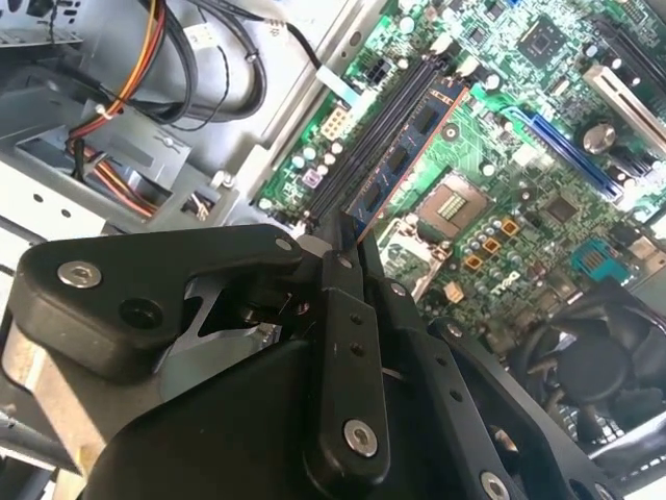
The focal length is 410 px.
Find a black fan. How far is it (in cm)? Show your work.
Pixel: (595, 359)
Edge pixels: (563, 311), (643, 421)
Size in the image = sqrt((643 - 563)^2 + (421 - 311)^2) = 136 px
Actual size: about 8.7 cm
Distance = focal length * actual size / size in the image = 410 * 8.7 / 136 = 26.2 cm
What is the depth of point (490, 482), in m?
0.064
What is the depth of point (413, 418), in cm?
7.9
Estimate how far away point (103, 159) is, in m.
0.250
